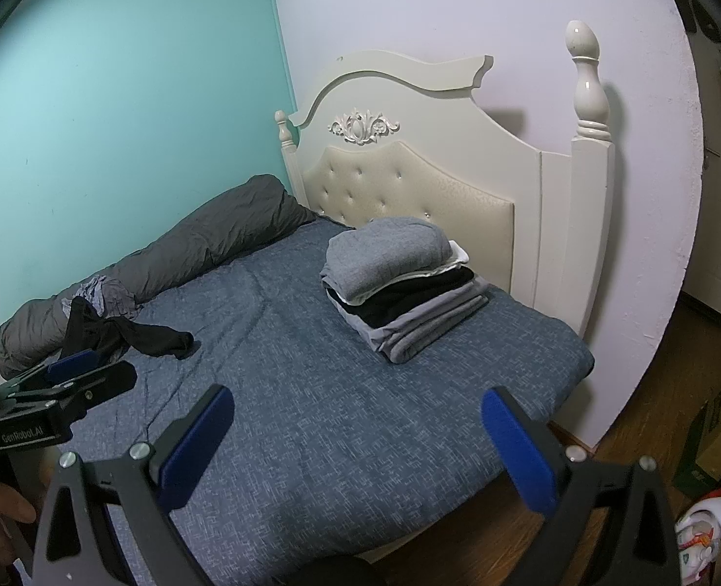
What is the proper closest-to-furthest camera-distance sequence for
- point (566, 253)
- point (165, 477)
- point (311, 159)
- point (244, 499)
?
point (165, 477) < point (244, 499) < point (566, 253) < point (311, 159)

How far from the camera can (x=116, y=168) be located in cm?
98.2

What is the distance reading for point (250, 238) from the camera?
3.854 ft

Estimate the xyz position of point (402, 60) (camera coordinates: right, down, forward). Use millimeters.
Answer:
(99, -547, 546)

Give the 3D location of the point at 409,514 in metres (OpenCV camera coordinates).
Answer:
(0.066, 0.292, 0.317)

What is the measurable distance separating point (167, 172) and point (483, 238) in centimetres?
138.2

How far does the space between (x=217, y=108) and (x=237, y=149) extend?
250 mm

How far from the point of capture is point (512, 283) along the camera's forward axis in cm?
63.1

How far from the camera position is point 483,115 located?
0.487m

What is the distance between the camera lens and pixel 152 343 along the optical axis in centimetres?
75.4

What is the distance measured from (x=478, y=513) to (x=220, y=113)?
6.359 feet

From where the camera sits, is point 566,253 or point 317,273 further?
point 317,273

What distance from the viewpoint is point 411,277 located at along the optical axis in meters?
0.530

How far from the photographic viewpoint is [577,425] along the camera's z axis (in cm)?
65.1

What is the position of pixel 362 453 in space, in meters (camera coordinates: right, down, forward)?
(0.003, 0.237, 0.402)

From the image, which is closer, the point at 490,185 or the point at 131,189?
the point at 490,185

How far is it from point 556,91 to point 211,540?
3.167 feet

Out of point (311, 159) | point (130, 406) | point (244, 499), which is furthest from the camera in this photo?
point (311, 159)

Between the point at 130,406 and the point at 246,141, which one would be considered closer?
the point at 130,406

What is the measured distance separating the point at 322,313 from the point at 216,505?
0.514 m

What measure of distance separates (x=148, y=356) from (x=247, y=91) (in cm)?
128.1

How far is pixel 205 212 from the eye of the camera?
116.3cm

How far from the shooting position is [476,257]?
0.677 m
